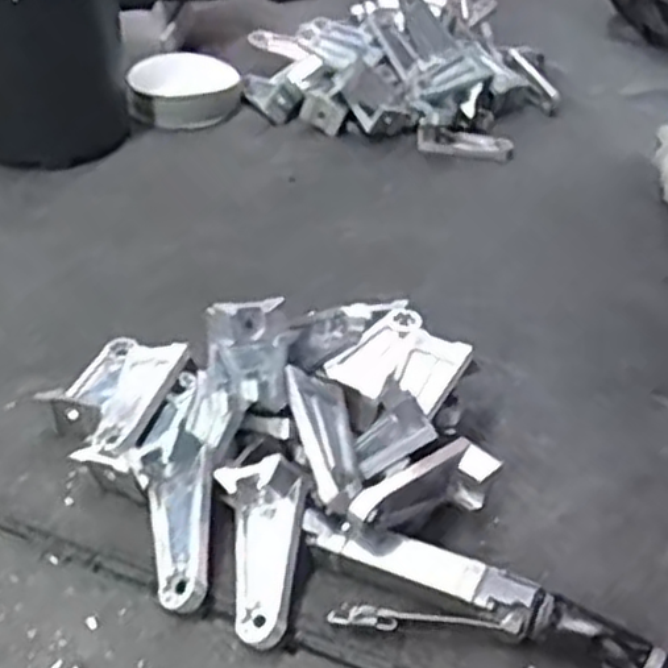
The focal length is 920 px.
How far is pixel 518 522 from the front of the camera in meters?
0.550

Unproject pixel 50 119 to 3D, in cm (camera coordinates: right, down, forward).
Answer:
(-26.7, -20.3, 88.4)

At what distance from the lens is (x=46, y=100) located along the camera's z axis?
871mm

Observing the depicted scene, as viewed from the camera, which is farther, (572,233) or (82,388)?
(572,233)

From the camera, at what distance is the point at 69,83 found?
2.890 feet

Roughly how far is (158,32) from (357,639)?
0.804m

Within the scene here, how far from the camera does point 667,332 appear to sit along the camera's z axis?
71.0cm

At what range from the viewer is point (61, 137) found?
2.956 ft

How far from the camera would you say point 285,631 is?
1.597 ft

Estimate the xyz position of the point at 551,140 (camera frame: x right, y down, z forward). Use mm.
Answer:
(234, -208, 980)

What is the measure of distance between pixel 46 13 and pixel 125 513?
0.502 meters

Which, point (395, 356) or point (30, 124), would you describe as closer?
point (395, 356)

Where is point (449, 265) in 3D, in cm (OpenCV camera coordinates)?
(10.0, -5.9, 78.3)

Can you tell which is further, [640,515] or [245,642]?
[640,515]

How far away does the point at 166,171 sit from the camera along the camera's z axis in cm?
91.5

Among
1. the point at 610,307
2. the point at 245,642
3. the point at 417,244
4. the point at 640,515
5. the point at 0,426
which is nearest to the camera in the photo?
the point at 245,642

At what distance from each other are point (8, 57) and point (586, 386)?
0.585 metres

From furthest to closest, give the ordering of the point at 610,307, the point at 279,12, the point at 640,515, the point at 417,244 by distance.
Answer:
1. the point at 279,12
2. the point at 417,244
3. the point at 610,307
4. the point at 640,515

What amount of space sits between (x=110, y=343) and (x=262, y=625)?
0.912 ft

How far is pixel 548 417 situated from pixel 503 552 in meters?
0.131

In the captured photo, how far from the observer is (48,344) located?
688mm

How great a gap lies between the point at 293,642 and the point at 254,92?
0.692 metres

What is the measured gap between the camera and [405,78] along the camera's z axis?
38.76 inches
